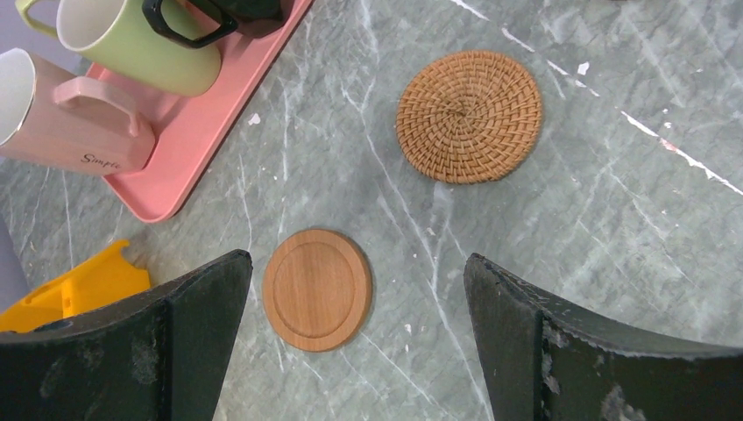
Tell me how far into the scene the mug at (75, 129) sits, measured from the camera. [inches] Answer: 11.7 in
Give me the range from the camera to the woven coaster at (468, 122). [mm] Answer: 260 mm
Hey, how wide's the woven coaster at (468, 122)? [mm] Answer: 98 mm
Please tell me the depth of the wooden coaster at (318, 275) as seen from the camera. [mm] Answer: 281 mm
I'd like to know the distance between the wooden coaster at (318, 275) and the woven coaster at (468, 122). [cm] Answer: 15.3 cm
